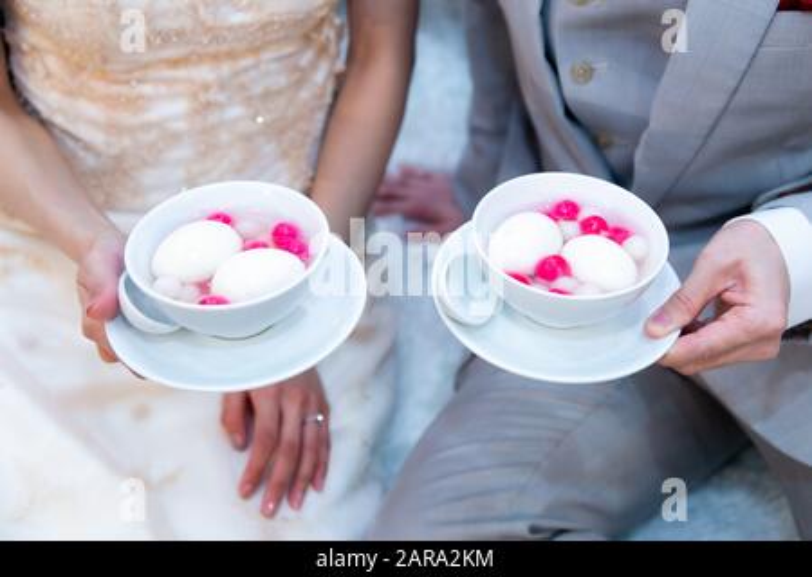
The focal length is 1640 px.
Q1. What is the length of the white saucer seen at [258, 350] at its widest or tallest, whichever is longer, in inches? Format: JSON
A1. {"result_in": 5.4}

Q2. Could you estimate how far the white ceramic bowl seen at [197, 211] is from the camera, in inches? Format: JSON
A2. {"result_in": 37.9}

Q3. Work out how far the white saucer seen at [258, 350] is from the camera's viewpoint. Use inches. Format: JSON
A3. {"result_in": 37.3}

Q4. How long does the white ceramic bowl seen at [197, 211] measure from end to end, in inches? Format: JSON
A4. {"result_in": 5.0}

